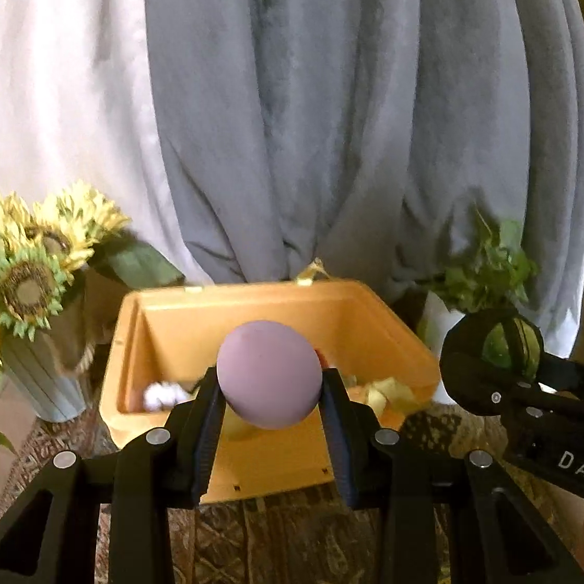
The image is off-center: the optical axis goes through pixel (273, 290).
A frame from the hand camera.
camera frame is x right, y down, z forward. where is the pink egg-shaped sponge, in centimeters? [-0.1, 2.3, 10.3]
